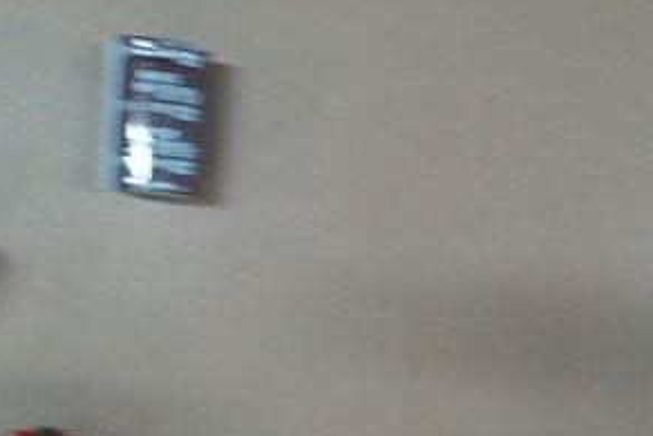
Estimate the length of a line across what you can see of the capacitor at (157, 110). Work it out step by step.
Actual size ≈ 4.7 cm
Edges: (153, 197), (161, 39)
Apparent size = √((161 - 153)² + (197 - 39)²) = 158 px
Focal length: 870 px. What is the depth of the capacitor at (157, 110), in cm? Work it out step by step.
Depth = focal length · actual size / apparent size = 870 · 4.7 / 158 = 25.9 cm
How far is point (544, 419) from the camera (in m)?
0.30
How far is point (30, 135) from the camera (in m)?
0.28
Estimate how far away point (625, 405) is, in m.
0.30
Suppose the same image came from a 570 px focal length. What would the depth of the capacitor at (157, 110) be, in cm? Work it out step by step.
Depth = focal length · actual size / apparent size = 570 · 4.7 / 158 = 17.0 cm
